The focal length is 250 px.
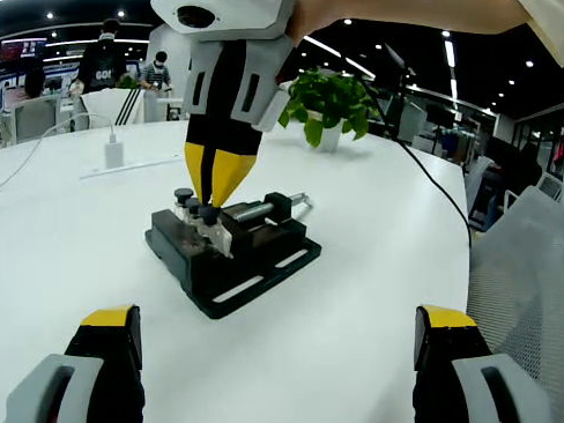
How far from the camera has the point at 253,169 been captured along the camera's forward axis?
51.0cm

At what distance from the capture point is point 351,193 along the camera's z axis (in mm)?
468

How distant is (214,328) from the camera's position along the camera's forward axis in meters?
0.160

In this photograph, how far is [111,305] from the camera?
149 mm

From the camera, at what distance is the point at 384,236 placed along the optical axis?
0.329 metres

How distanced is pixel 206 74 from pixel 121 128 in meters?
0.860

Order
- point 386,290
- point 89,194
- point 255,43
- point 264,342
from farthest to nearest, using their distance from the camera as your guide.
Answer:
1. point 89,194
2. point 386,290
3. point 264,342
4. point 255,43

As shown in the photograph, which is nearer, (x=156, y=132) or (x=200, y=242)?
(x=200, y=242)

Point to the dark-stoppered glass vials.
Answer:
(183, 200)

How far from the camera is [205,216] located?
0.179m

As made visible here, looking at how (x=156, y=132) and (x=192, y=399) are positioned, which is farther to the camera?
(x=156, y=132)

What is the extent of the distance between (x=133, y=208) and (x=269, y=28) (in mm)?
281

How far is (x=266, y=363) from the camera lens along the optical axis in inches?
5.59

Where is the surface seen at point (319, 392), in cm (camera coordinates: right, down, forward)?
(2.5, 11.7, 12.5)

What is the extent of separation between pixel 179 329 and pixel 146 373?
45 millimetres

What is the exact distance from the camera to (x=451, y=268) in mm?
274

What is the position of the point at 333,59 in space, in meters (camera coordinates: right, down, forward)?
(1.206, -3.455, 4.721)

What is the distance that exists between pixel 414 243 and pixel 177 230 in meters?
0.316
